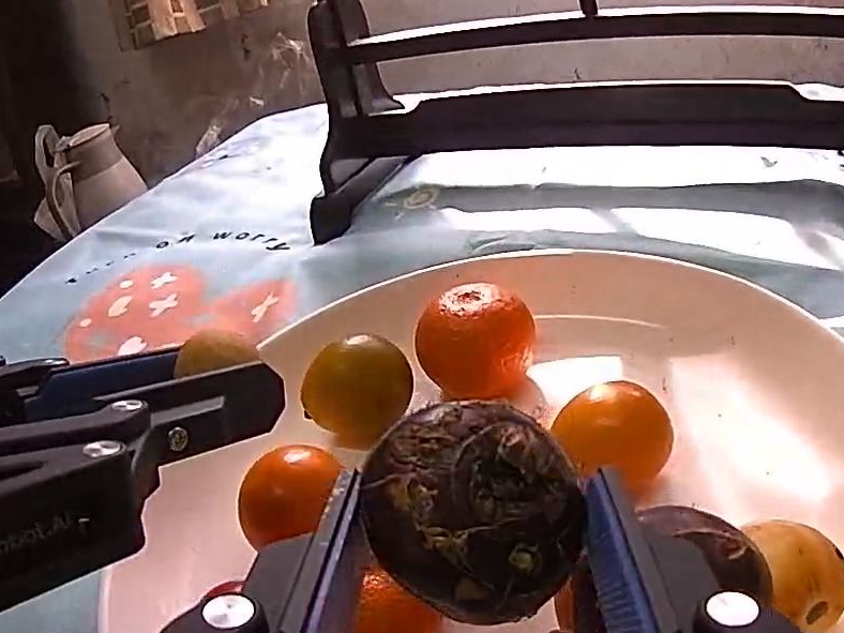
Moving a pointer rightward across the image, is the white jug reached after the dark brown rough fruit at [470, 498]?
No.
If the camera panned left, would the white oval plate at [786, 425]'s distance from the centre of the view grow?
Yes.
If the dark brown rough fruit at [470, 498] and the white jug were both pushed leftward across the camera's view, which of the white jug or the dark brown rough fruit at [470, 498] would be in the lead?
The white jug.
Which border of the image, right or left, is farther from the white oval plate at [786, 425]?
Left.
